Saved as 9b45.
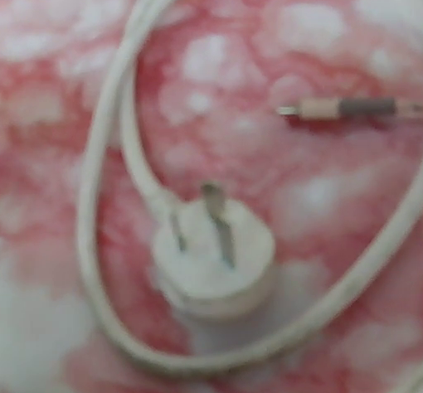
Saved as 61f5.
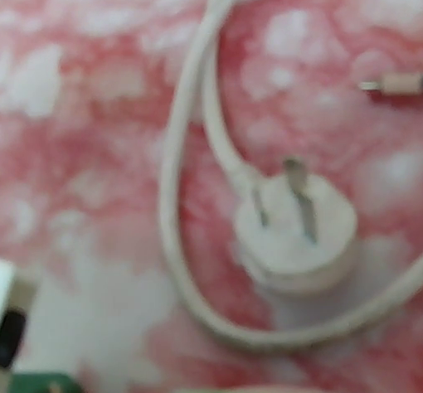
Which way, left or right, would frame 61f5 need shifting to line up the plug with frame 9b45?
Left
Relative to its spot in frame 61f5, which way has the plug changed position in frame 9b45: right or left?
Left
